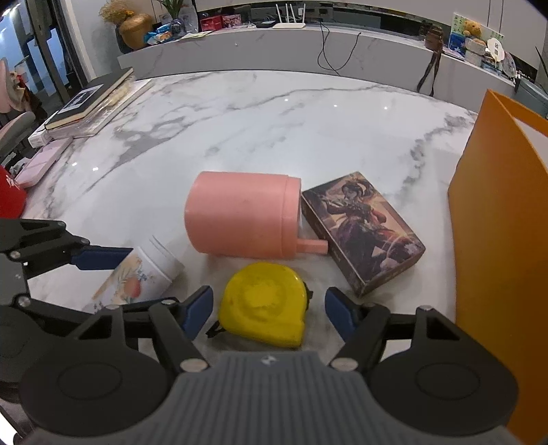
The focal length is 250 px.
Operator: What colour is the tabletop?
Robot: The tabletop is white.
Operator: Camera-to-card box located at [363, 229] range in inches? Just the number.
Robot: 6.6
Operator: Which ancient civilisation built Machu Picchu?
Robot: Machu Picchu was built by the Inca.
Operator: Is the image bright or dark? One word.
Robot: Bright
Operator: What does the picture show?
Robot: A black gripper is positioned around a small object on a white table, with several other objects and a box nearby.
